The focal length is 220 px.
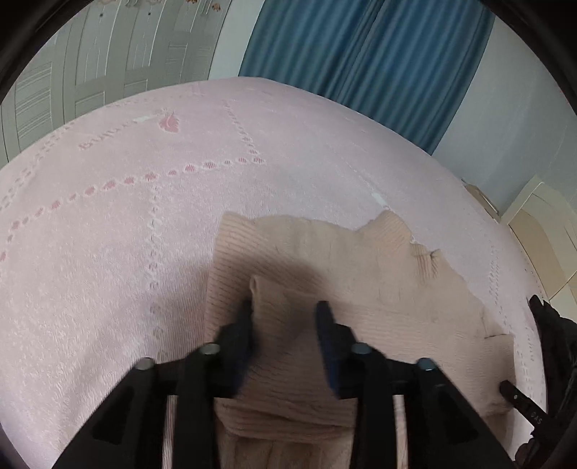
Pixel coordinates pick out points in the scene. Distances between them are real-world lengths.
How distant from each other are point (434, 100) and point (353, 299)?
206.0cm

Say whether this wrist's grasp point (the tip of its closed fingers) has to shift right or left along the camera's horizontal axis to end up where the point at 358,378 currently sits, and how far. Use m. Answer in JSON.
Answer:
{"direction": "right", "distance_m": 0.027}

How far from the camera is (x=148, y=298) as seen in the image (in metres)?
0.126

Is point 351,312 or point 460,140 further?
point 460,140

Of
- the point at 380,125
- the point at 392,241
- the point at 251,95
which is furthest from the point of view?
the point at 380,125

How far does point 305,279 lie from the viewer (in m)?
0.168

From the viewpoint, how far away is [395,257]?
0.215 m

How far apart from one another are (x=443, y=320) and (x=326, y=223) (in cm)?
17.2

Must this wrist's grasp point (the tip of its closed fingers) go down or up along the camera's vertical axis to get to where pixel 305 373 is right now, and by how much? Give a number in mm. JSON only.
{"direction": "down", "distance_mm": 33}

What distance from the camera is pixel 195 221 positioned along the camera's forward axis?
184mm

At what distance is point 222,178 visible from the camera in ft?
0.777

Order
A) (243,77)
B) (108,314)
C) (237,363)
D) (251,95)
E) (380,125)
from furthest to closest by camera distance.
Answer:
(380,125), (243,77), (251,95), (108,314), (237,363)

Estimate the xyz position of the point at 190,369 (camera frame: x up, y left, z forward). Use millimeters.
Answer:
(-41, 32, 64)

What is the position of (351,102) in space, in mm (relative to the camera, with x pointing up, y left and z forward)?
(1218, -554, 1479)

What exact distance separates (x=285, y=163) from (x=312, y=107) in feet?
1.900

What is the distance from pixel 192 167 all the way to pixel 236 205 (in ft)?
0.286

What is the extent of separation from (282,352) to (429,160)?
4.231 feet

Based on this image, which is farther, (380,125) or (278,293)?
(380,125)

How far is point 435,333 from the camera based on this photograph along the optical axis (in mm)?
175

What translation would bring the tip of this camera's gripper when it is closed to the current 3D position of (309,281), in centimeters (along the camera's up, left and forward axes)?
(1.1, -2.0, 4.0)

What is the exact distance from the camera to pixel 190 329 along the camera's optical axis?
0.125 metres

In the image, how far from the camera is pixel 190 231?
0.175 m

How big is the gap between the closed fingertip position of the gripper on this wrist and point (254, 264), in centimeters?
3.4

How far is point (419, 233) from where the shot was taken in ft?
1.009

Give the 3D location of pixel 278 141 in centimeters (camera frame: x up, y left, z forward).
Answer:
(19.0, 1.1, 35.6)

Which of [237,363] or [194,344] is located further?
[194,344]

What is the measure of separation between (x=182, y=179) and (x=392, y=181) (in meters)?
0.404
